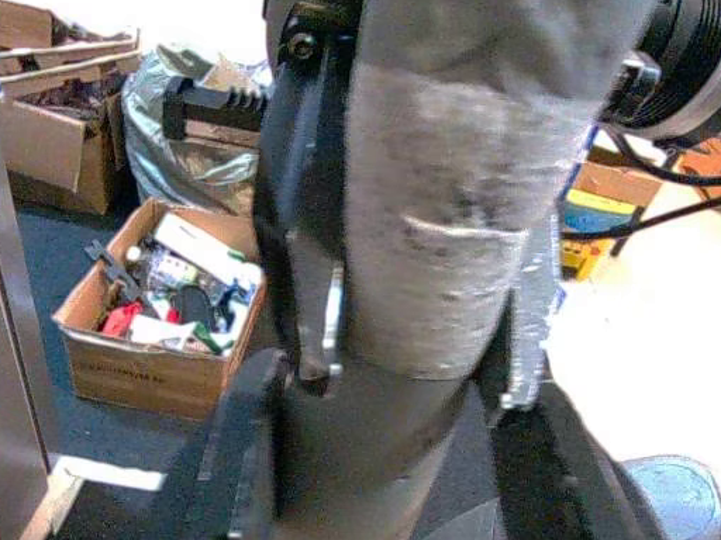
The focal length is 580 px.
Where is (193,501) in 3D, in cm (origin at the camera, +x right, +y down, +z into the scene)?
(-2.1, 2.9, 6.9)

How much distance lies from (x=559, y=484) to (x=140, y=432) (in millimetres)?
950

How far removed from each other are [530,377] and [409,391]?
0.018m

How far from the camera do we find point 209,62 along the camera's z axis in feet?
3.806

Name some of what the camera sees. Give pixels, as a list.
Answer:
- taped grey handle [452,241]

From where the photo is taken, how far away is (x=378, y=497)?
0.311 ft

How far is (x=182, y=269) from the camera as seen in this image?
1096mm

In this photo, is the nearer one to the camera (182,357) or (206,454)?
(206,454)

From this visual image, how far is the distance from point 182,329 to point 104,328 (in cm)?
14.3

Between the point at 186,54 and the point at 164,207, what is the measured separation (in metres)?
0.313

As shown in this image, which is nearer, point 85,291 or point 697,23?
point 697,23

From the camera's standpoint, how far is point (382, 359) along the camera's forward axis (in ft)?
0.267

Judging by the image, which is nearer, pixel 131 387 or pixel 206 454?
pixel 206 454

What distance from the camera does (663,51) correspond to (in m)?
0.222

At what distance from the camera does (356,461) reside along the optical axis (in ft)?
0.305

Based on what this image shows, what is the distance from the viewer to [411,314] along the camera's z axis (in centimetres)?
7.4

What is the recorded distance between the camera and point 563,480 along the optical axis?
0.073 meters

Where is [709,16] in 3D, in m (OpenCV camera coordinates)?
(0.129, -0.094, 0.219)
